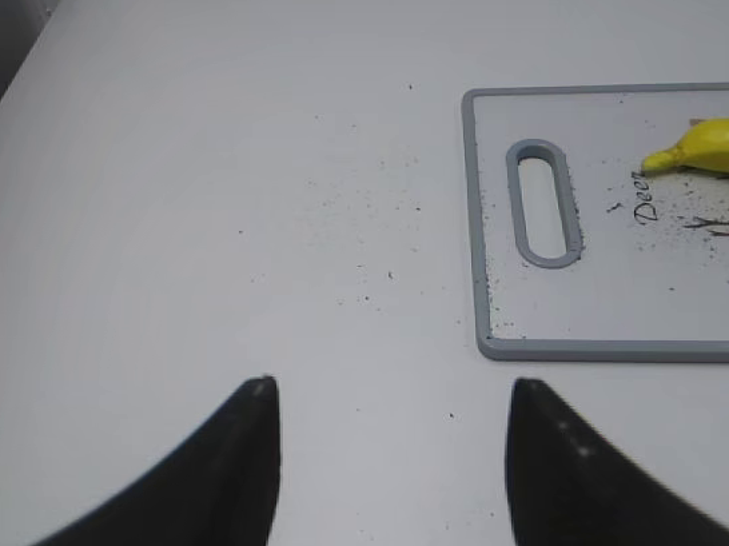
- Give the distance from the end effector fingertips to the cutting board near x=642, y=286.
- 0.31m.
